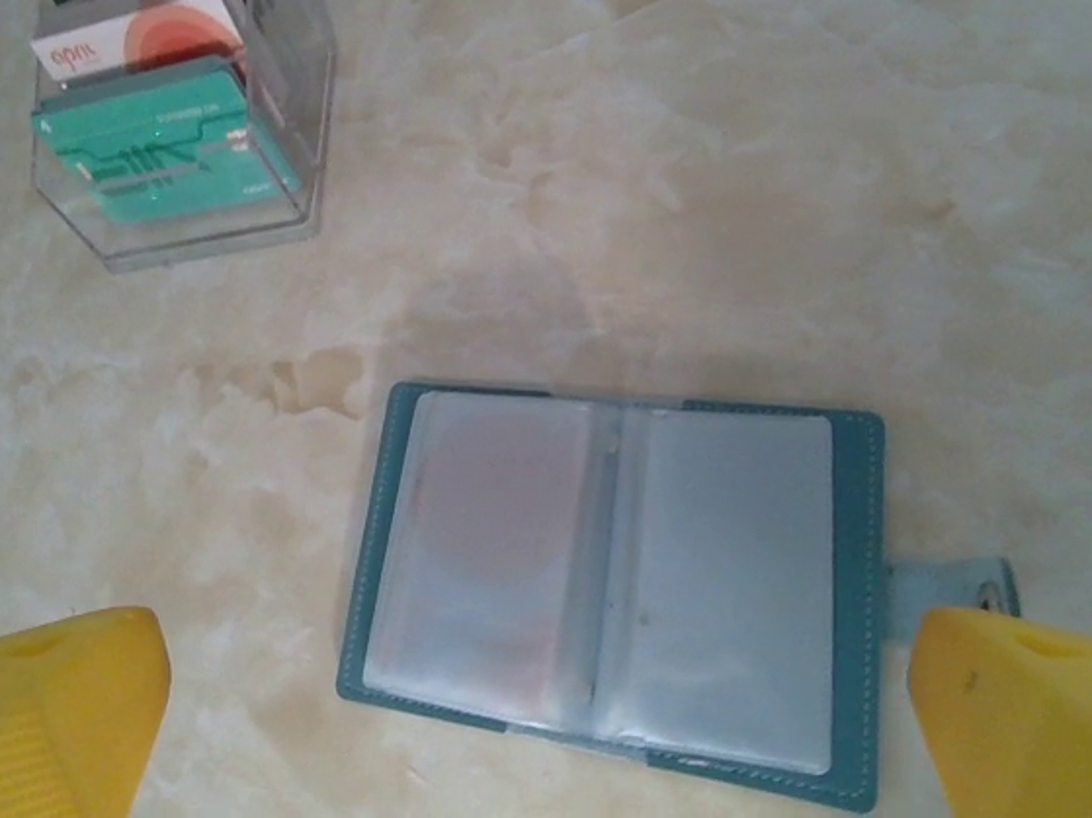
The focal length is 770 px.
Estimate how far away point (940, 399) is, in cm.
22.3
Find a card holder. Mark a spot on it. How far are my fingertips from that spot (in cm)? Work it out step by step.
Where the fingertips would meet: pixel (540, 647), depth ≈ 9.3 cm
Card holder: pixel (614, 594), depth ≈ 22.1 cm
Forward = object depth - fingertip depth = 22.1 - 9.3 = 12.8 cm
Right of the fingertips ≈ 2.2 cm
Down from the fingertips ≈ 3.3 cm
Distance = sqrt(forward^2 + right^2 + down^2) = sqrt(12.8^2 + 2.2^2 + 3.3^2) = 13.4 cm
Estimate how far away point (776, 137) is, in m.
0.27
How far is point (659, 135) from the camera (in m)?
0.28
